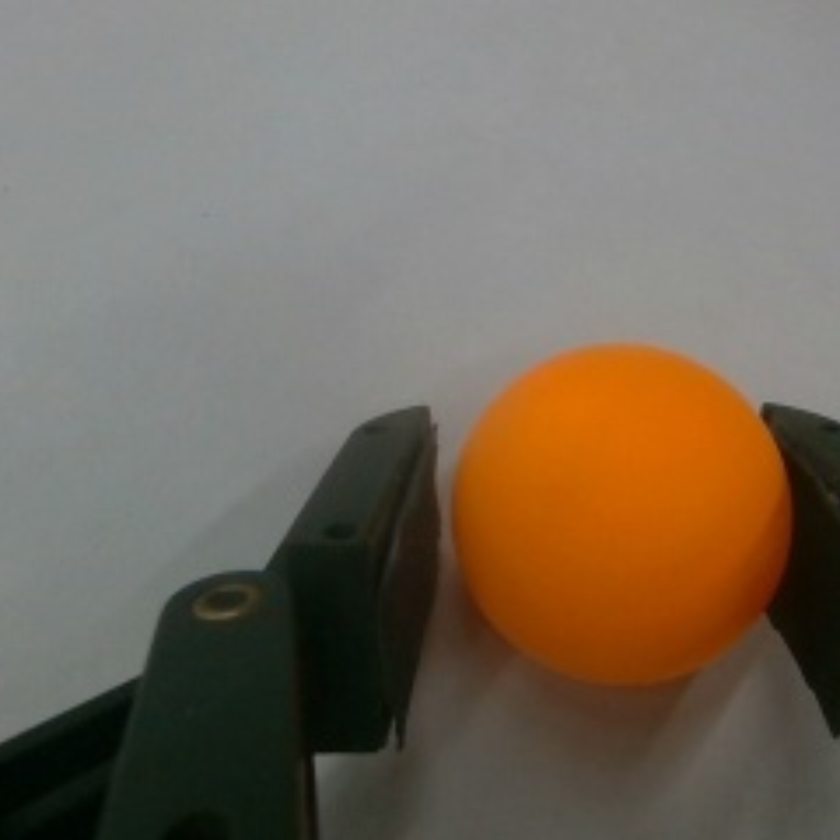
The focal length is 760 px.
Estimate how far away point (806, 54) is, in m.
0.186
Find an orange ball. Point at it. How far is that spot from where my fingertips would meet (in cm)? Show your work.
Where the fingertips would meet: pixel (586, 470), depth ≈ 11.4 cm
Orange ball: pixel (621, 484), depth ≈ 7.1 cm
Forward = object depth - fingertip depth = 7.1 - 11.4 = -4.3 cm
Right of the fingertips ≈ 0.0 cm
Down from the fingertips ≈ -0.1 cm
Distance = √(forward² + right² + down²) = √((-4.3)² + 0.0² + (-0.1)²) = 4.3 cm
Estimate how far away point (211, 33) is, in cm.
16.7
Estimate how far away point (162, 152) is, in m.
0.147
